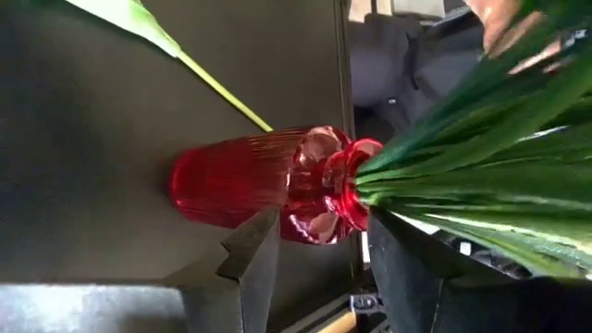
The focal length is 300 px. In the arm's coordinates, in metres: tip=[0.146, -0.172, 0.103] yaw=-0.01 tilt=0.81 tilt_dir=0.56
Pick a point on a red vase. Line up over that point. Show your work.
Red vase: at (264, 181)
Where the gripper would land: (301, 218)
Gap right in the picture ≈ -0.005 m
Gap up in the picture ≈ 0.015 m
Picture right, in the arm's axes = (cos(yaw), sin(yaw)) = (cos(-0.01), sin(-0.01)) = (1.000, -0.010)
Picture up, in the arm's axes = (-sin(yaw), cos(yaw)) = (0.010, 1.000)
Move = gap right × picture right + gap up × picture up = -0.005 × (1.000, -0.010) + 0.015 × (0.010, 1.000) = (-0.005, 0.015) m
Goal = tip + move = (0.146, -0.172) + (-0.005, 0.015) = (0.141, -0.157) m
Distance to move = √((-0.005)² + 0.015²) = 0.016 m
Lined up already (within 0.02 m)? 0.016 < 0.02, so yes
